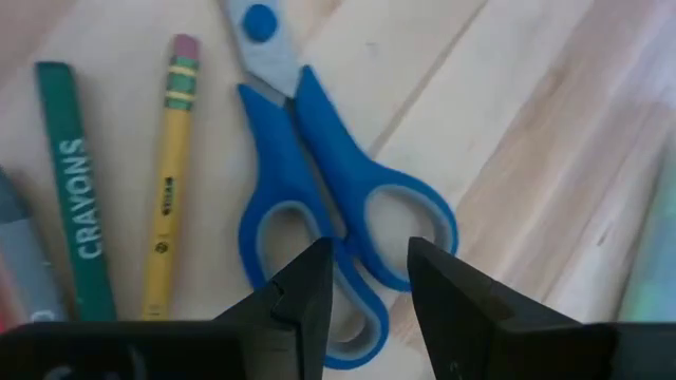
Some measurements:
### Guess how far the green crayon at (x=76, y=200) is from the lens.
0.089 meters.

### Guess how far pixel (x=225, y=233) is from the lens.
0.109 meters.

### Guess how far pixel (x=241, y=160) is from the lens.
0.108 meters.

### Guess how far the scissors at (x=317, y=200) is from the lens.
0.110 meters.

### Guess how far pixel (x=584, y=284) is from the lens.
0.181 meters.

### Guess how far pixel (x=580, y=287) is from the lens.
0.180 meters.

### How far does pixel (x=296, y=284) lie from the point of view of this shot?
0.073 meters.

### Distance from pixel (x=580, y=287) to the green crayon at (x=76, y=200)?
0.222 meters.

